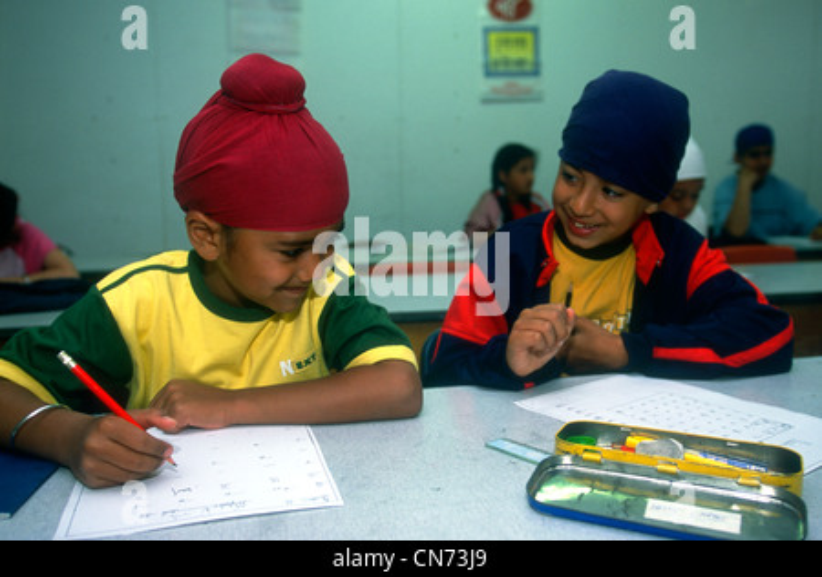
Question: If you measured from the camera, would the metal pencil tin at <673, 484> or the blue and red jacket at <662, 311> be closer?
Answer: The metal pencil tin sits closer.

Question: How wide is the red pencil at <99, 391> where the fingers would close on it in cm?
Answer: Probably around 0.7cm.

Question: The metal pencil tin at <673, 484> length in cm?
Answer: I'd guess 19.6cm.

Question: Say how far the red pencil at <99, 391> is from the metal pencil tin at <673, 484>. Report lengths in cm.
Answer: That's roughly 46.1cm.

